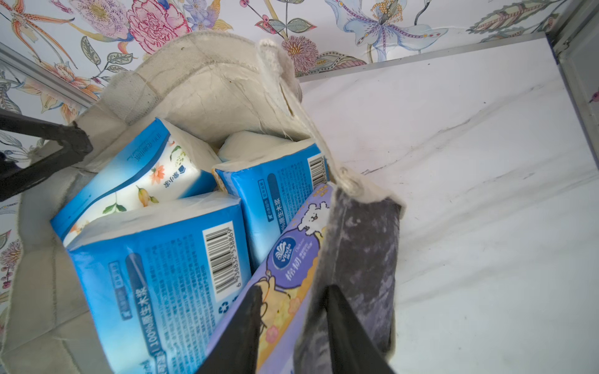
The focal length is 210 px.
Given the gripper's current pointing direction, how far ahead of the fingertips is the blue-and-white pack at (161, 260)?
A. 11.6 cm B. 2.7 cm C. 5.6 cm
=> B
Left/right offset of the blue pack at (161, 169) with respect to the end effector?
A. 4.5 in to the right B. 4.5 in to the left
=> B
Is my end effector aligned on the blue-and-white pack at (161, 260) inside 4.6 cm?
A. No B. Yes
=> A
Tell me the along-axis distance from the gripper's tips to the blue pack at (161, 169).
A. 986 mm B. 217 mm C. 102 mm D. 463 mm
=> C
